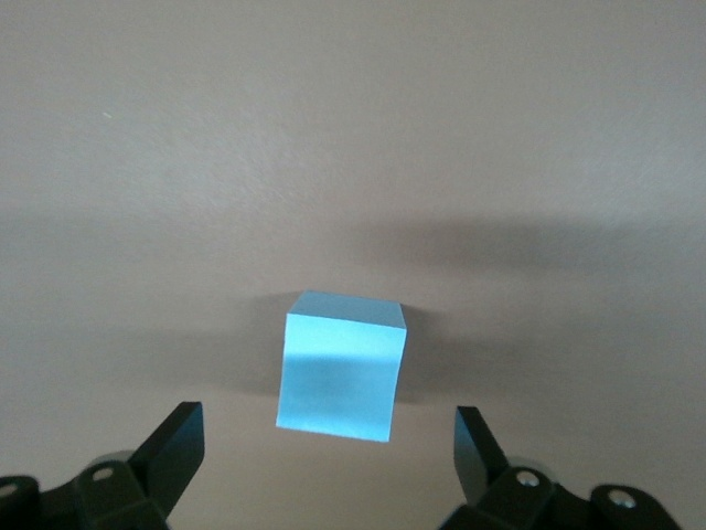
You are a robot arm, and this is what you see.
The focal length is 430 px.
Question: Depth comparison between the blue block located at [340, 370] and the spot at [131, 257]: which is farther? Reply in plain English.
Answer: Out of the blue block located at [340, 370] and the spot at [131, 257], the one further from the camera is the spot at [131, 257].

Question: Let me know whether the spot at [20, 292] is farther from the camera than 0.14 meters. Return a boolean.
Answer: true

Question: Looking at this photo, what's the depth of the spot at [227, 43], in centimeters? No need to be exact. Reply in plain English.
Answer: Looking through the camera, the spot at [227, 43] is about 25 centimeters away.

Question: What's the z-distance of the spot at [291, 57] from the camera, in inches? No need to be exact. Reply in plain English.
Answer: The camera is separated from the spot at [291, 57] by 10 inches.

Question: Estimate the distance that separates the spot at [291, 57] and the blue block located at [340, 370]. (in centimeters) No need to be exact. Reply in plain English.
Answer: The spot at [291, 57] and the blue block located at [340, 370] sit about 18 centimeters from each other.

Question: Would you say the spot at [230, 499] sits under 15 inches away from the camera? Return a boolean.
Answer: true

